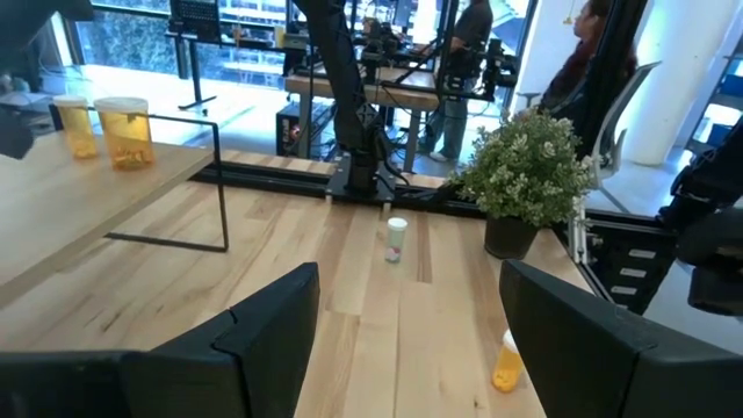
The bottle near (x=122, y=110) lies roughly 36.7cm from the fingertips.
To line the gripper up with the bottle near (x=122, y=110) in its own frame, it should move 25.1cm to the left and 2.6cm up.
